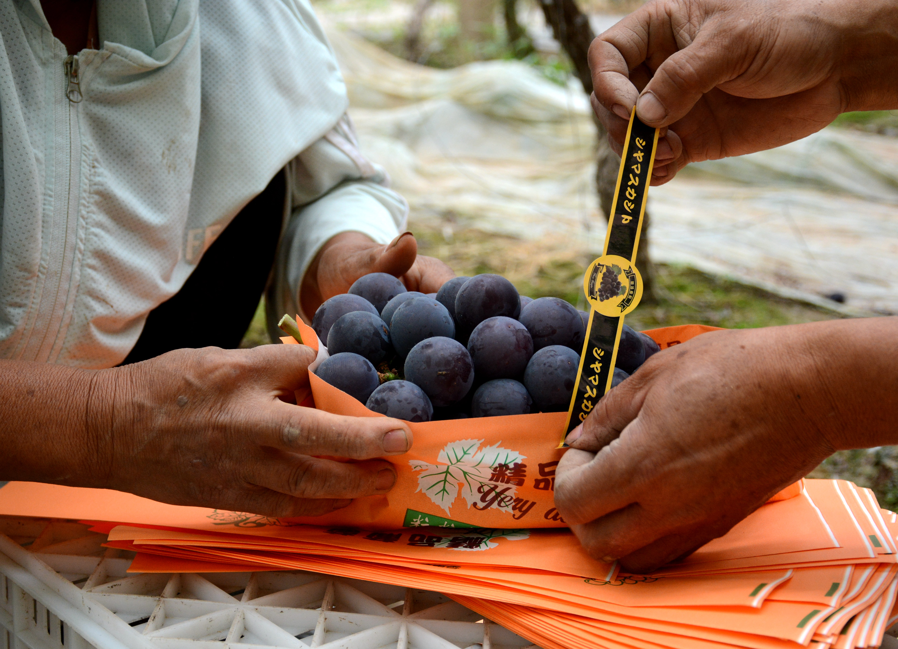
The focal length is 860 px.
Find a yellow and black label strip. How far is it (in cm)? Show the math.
Position in the image: (613, 273)
Edge pixels: (562, 443), (635, 109)
Apparent size = sqrt((635 - 562)^2 + (443 - 109)^2) = 342 px
Real size: about 15.7 cm
Depth = focal length * real size / apparent size = 860 * 15.7 / 342 = 39.5 cm
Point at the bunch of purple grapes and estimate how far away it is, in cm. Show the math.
Position in the image: (457, 348)
Edge pixels: (320, 337), (651, 354)
Apparent size = sqrt((651 - 320)^2 + (354 - 337)^2) = 331 px
Real size: about 16.4 cm
Depth = focal length * real size / apparent size = 860 * 16.4 / 331 = 42.6 cm
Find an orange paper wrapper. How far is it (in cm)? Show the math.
Position in the image: (468, 465)
Edge pixels: (299, 519), (798, 490)
Apparent size = sqrt((798 - 299)^2 + (519 - 490)^2) = 500 px
Real size: about 23.3 cm
Depth = focal length * real size / apparent size = 860 * 23.3 / 500 = 40.1 cm
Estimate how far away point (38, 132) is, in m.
0.485
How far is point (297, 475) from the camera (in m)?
0.392
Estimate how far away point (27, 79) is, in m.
0.479
